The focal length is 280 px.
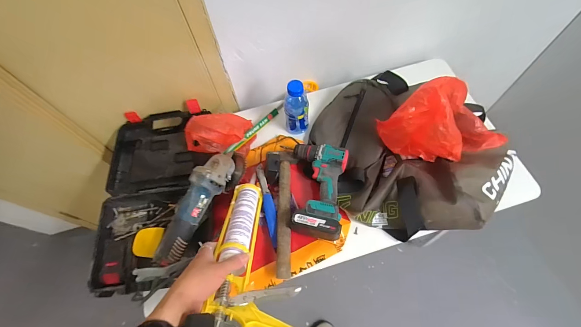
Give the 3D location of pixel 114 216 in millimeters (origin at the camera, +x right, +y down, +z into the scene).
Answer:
(-449, 135, 719)

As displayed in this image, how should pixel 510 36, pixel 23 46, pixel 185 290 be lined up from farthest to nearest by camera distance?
pixel 510 36
pixel 23 46
pixel 185 290

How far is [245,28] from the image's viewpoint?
2.332ft

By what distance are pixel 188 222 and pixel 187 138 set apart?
0.22 metres

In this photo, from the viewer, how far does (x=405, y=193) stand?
0.63 meters

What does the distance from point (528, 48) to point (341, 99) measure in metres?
1.03

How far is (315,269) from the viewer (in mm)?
653

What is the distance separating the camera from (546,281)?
1263 millimetres

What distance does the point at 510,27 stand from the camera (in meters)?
1.23

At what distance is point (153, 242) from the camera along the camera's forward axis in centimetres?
66.3

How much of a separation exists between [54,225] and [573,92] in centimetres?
250.1

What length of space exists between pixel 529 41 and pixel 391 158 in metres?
1.00

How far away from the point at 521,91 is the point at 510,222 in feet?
2.08

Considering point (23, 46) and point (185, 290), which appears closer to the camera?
point (185, 290)

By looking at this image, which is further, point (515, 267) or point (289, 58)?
point (515, 267)

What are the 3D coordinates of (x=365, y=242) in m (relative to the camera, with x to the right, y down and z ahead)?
(0.181, 0.191, 0.683)

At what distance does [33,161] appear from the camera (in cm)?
135.0

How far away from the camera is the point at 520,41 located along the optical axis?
4.037 ft

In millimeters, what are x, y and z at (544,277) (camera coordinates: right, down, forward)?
(1146, 516, 1272)

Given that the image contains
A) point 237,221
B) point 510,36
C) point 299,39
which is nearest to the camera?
point 237,221

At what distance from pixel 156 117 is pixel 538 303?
70.60 inches

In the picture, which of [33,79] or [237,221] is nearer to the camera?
[237,221]

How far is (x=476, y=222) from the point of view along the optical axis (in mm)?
601
